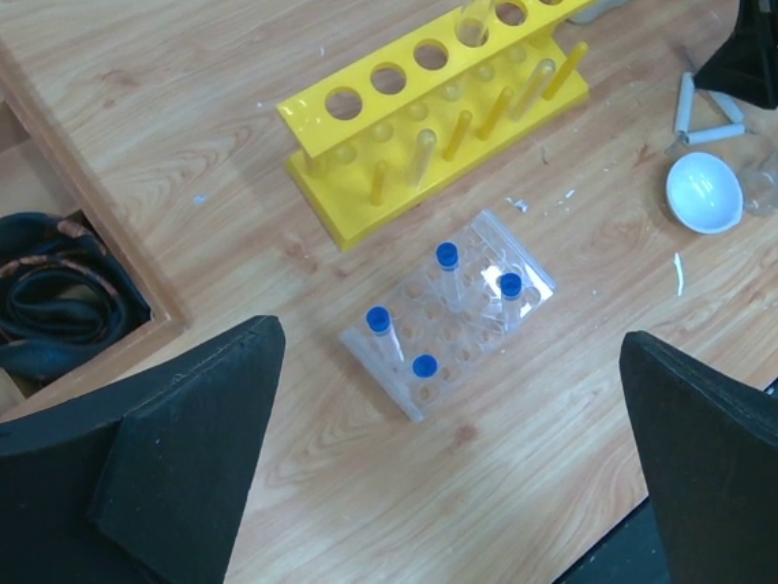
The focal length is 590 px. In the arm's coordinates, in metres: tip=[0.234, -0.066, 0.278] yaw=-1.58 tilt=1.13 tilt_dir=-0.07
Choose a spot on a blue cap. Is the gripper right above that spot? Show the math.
Blue cap: at (422, 365)
Where the gripper would land: (396, 383)
Error right in the picture ≈ 0.011 m
Error up in the picture ≈ 0.007 m
Picture right, in the arm's axes = (cos(yaw), sin(yaw)) = (cos(-1.58), sin(-1.58)) = (-0.009, -1.000)
Picture up, in the arm's axes = (-sin(yaw), cos(yaw)) = (1.000, -0.009)
Move = error right × picture right + error up × picture up = 0.011 × (-0.009, -1.000) + 0.007 × (1.000, -0.009) = (0.007, -0.011) m
New position = tip + move = (0.234, -0.066) + (0.007, -0.011) = (0.241, -0.077) m
Distance to move = √(0.007² + (-0.011)²) = 0.013 m
Lined up (within 0.02 m)? 0.013 < 0.02, so yes
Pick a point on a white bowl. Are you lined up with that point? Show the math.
White bowl: at (703, 188)
Where the gripper would land: (396, 383)
Error right in the picture ≈ 0.233 m
Error up in the picture ≈ 0.156 m
Picture right, in the arm's axes = (cos(yaw), sin(yaw)) = (cos(-1.58), sin(-1.58)) = (-0.009, -1.000)
Picture up, in the arm's axes = (-sin(yaw), cos(yaw)) = (1.000, -0.009)
Move = error right × picture right + error up × picture up = 0.233 × (-0.009, -1.000) + 0.156 × (1.000, -0.009) = (0.154, -0.234) m
New position = tip + move = (0.234, -0.066) + (0.154, -0.234) = (0.388, -0.300) m
Distance to move = √(0.154² + (-0.234)²) = 0.280 m
Lined up (within 0.02 m)? 0.280 ≥ 0.02, so no
